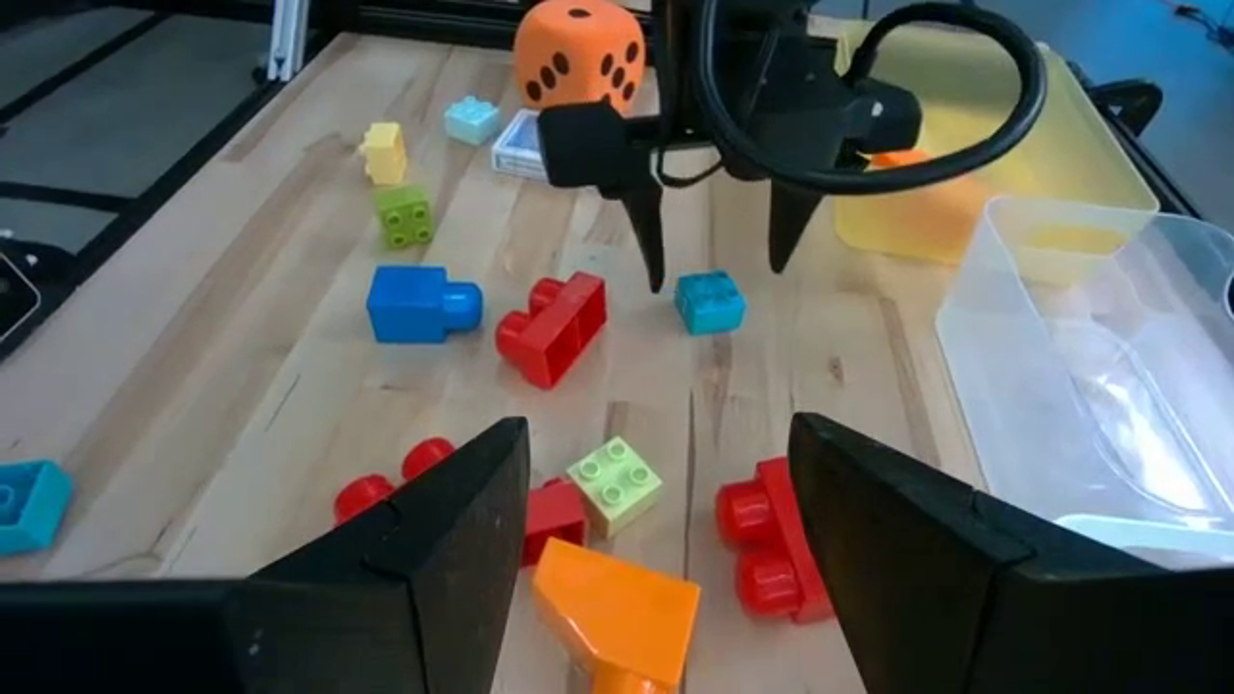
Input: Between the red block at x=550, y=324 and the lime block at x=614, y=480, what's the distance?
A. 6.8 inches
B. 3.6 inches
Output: B
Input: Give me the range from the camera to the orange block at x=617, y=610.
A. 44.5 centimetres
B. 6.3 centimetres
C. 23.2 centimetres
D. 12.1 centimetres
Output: C
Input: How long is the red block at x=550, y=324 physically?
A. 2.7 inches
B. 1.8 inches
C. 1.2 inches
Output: A
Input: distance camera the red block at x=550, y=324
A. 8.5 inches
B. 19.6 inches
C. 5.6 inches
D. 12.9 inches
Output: D
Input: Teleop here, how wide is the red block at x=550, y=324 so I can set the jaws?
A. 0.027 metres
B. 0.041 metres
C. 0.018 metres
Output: B
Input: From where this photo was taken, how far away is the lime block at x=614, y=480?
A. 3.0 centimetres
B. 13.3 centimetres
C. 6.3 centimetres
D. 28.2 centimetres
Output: D
